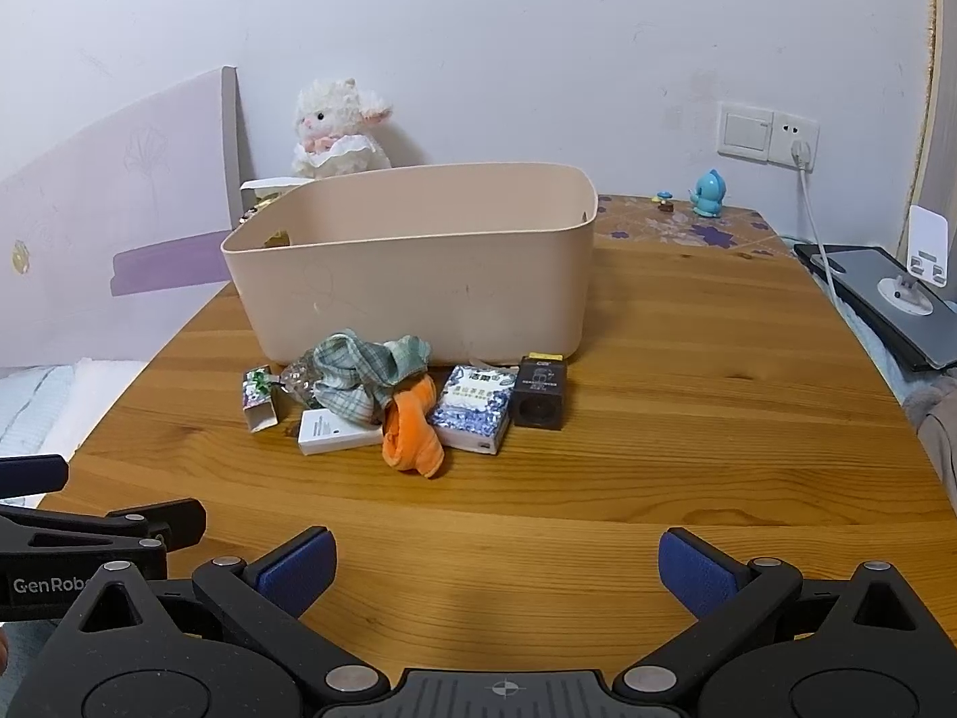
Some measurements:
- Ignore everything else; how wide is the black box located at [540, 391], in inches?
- 1.4 inches
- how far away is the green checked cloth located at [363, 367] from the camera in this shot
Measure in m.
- 0.305 meters
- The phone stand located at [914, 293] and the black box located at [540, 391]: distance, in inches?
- 26.6 inches
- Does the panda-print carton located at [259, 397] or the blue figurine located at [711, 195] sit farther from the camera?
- The blue figurine
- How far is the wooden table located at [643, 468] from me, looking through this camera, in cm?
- 32.2 centimeters
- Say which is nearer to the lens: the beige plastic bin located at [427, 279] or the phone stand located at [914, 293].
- The beige plastic bin
